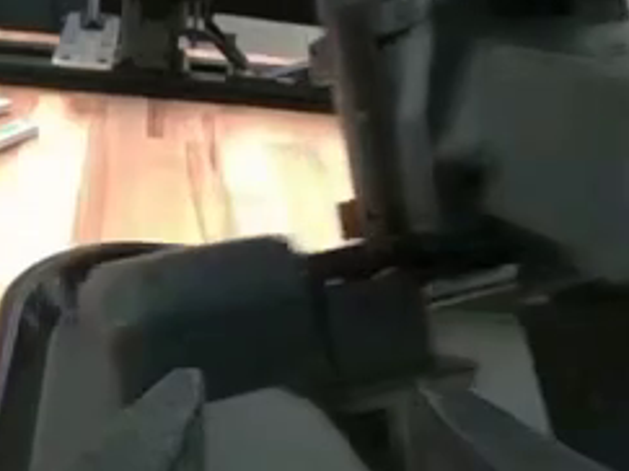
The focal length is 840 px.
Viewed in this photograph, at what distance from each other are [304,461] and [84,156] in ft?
1.059

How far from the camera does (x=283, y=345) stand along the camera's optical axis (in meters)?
0.164

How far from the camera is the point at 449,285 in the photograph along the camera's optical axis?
18.1 centimetres

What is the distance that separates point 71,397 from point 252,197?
24.2 centimetres

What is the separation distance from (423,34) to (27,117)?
508 millimetres

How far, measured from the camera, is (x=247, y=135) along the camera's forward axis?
65.3 cm

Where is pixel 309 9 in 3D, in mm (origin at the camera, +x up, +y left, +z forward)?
(270, 9, 1014)

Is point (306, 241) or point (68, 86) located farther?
point (68, 86)

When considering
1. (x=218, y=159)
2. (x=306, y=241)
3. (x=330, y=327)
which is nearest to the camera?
(x=330, y=327)

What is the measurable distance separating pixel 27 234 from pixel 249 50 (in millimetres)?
530

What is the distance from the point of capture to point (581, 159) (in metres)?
0.142

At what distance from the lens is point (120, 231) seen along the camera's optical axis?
0.479 meters

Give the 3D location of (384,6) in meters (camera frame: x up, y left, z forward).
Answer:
(0.047, -0.014, 0.177)

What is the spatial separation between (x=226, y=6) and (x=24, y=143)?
497 mm

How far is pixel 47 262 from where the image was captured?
0.390 metres

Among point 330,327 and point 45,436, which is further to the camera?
point 45,436

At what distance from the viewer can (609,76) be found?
0.441ft

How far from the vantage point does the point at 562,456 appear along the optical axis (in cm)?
8.1

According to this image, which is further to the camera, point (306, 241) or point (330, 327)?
point (306, 241)

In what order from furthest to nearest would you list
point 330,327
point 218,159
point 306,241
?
point 218,159
point 306,241
point 330,327

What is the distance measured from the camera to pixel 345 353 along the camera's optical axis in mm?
170

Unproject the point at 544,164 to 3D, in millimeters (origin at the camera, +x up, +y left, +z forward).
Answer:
(12, -39, 150)

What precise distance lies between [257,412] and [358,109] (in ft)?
0.637
